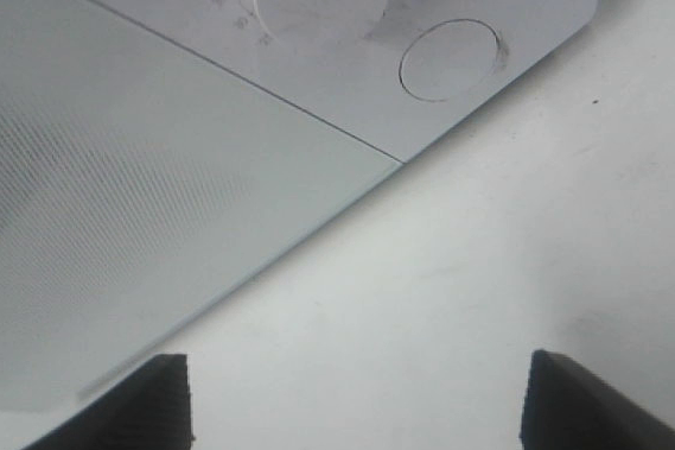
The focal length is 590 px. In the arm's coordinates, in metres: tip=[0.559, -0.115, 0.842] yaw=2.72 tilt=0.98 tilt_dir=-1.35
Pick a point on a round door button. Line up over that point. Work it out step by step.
Round door button: pixel (450, 58)
Where the gripper would land: (552, 424)
Error right in the image ≈ -0.007 m
Error up in the image ≈ 0.124 m
Image right, in the arm's axes = (cos(yaw), sin(yaw)) = (cos(2.72), sin(2.72)) = (-0.912, 0.409)
Image up, in the arm's axes = (-sin(yaw), cos(yaw)) = (-0.409, -0.912)
Move = error right × image right + error up × image up = -0.007 × (-0.912, 0.409) + 0.124 × (-0.409, -0.912) = (-0.044, -0.116) m
New position = tip + move = (0.559, -0.115) + (-0.044, -0.116) = (0.515, -0.231) m
Distance to move = √((-0.044)² + (-0.116)²) = 0.124 m
Lined up before the move (within 0.02 m)? 0.124 ≥ 0.02, so no
